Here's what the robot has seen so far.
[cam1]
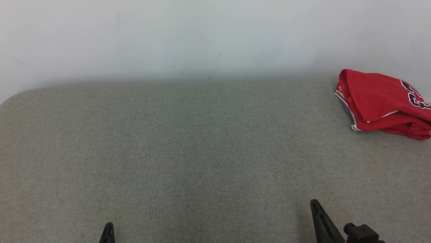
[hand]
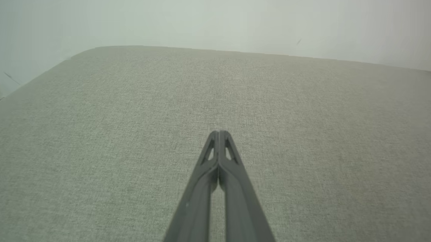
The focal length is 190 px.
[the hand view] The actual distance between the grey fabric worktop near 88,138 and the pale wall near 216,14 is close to fifty centimetres.
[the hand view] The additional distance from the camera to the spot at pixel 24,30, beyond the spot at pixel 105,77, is twenty-six centimetres.
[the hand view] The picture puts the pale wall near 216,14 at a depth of fifty-five centimetres.
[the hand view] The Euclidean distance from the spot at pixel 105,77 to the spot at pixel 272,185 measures thirty-one centimetres.
